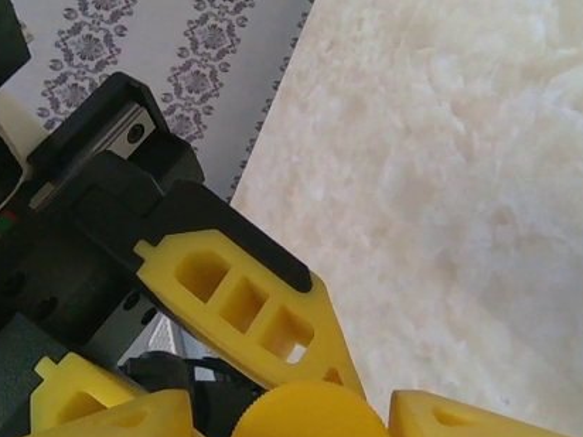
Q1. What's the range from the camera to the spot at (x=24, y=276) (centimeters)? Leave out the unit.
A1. 12.6

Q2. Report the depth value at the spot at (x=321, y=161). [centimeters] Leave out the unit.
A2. 54.4

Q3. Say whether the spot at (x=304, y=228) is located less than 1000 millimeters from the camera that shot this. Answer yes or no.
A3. yes

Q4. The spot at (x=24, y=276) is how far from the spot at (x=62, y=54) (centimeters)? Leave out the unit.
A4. 56.7

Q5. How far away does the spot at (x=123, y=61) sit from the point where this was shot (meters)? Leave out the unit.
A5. 0.647

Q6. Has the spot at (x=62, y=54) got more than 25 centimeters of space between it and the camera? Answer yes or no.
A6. yes

